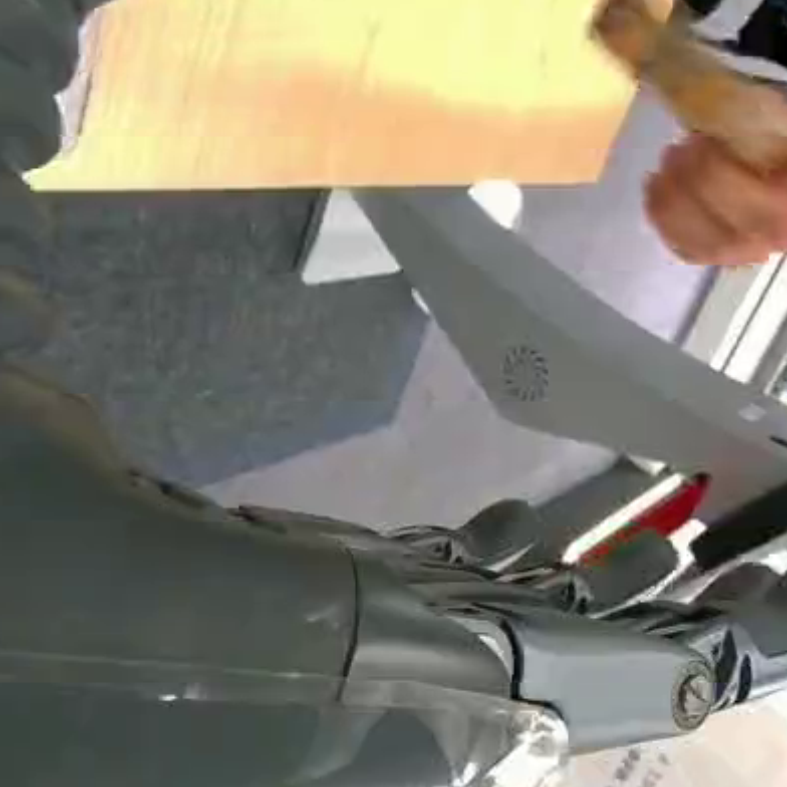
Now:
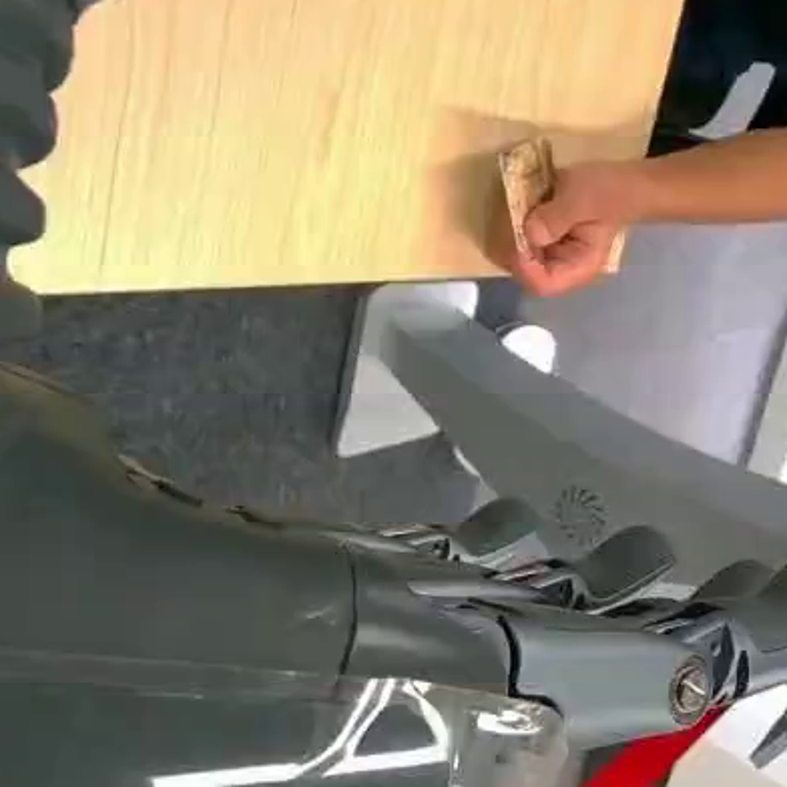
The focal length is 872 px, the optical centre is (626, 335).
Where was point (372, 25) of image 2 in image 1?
out of view
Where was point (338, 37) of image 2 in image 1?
out of view
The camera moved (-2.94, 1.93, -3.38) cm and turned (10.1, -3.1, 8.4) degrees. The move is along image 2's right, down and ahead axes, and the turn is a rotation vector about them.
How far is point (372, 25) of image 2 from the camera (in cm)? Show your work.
In image 1: out of view, so can't triangulate
Estimated depth ≈ 39.0 cm
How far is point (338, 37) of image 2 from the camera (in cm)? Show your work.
In image 1: out of view, so can't triangulate
Estimated depth ≈ 37.7 cm
